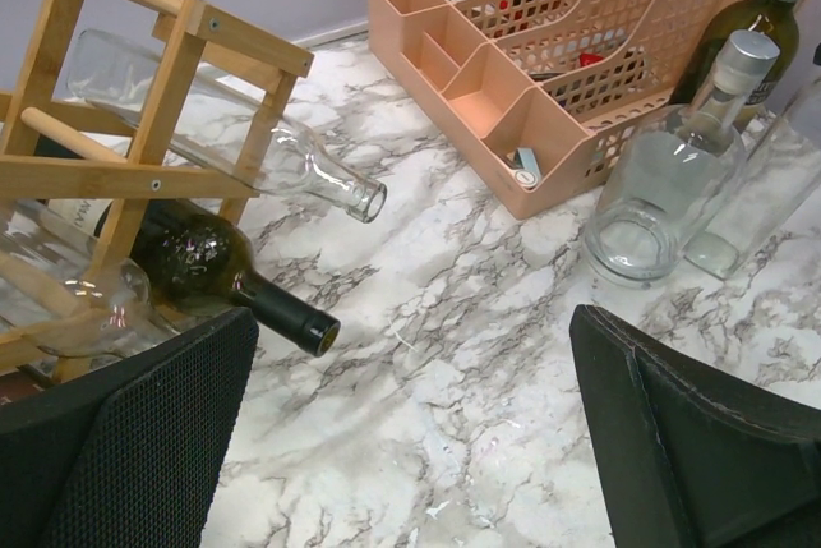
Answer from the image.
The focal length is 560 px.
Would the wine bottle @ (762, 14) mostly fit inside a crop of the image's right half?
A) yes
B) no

A)

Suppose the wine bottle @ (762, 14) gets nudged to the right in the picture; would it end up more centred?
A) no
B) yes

A)

